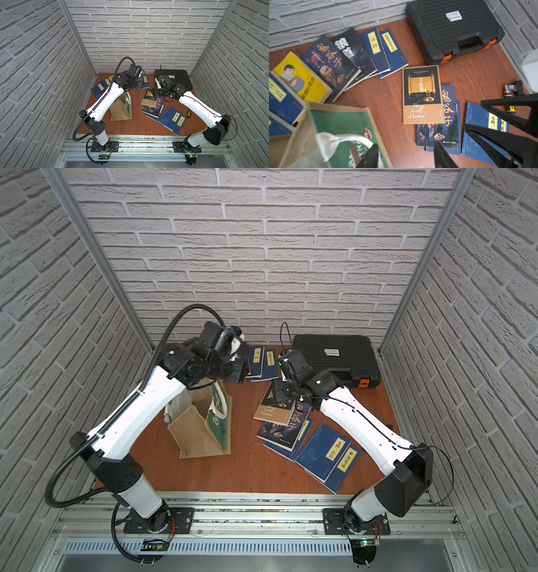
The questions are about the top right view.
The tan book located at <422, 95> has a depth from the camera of 0.40 metres.
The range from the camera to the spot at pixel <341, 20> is 0.42 metres.
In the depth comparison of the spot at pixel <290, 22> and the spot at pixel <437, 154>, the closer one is the spot at pixel <437, 154>.
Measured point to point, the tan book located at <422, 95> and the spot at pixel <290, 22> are 0.50 metres apart.
